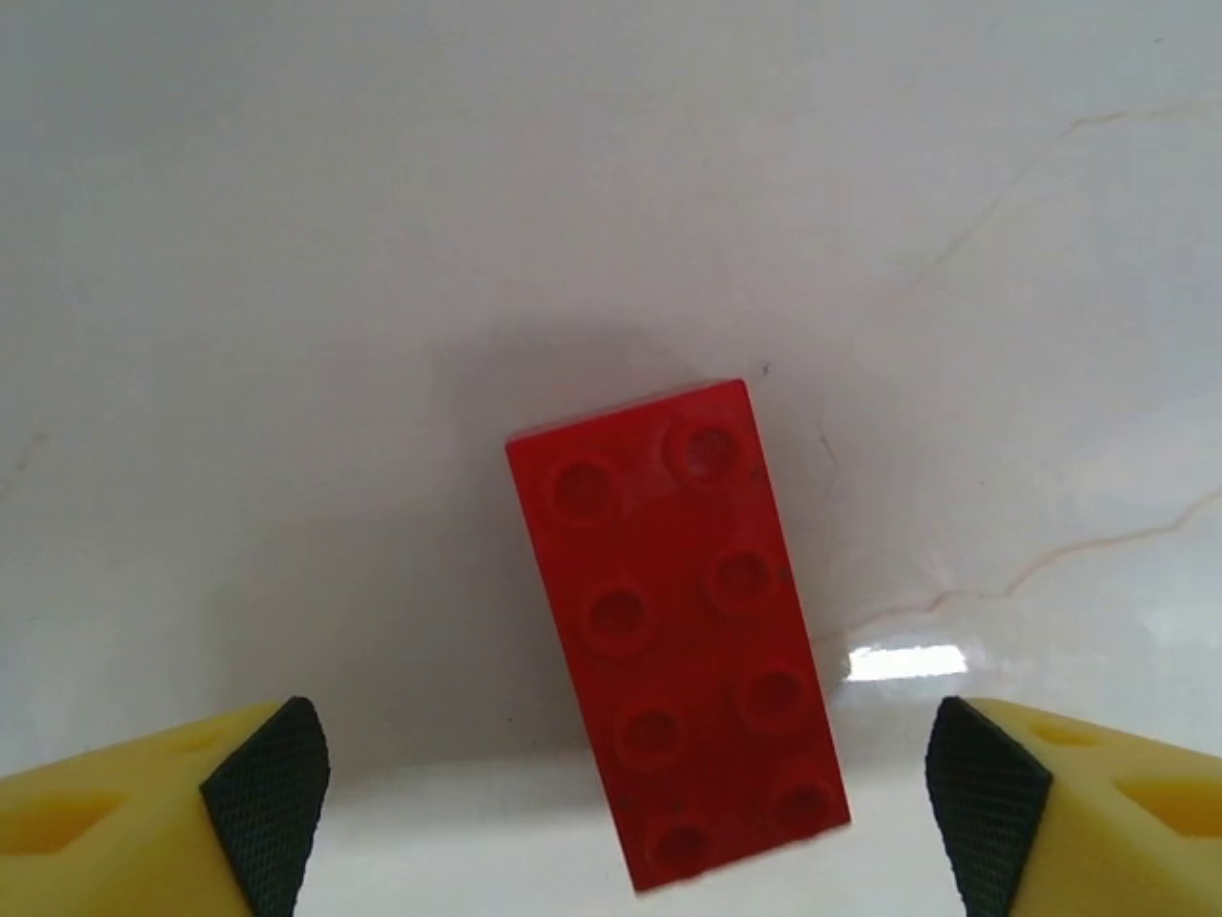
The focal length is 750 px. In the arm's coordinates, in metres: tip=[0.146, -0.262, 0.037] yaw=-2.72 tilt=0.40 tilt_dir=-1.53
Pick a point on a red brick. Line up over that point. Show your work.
Red brick: pixel (678, 631)
Going straight down, the gripper lands at: (621, 727)
Error right in the image ~ 0.008 m
Error up in the image ~ 0.013 m
Image right, in the arm's axes = (cos(yaw), sin(yaw)) = (cos(-2.72), sin(-2.72)) = (-0.912, -0.409)
Image up, in the arm's axes = (-sin(yaw), cos(yaw)) = (0.409, -0.912)
Move = error right * image right + error up * image up = 0.008 * (-0.912, -0.409) + 0.013 * (0.409, -0.912) = (-0.002, -0.015) m
Goal = tip + move = (0.146, -0.262) + (-0.002, -0.015) = (0.144, -0.277) m
Length of the move = sqrt((-0.002)**2 + (-0.015)**2) = 0.015 m
Lined up to begin with (within 0.02 m)? 0.015 < 0.02, so yes
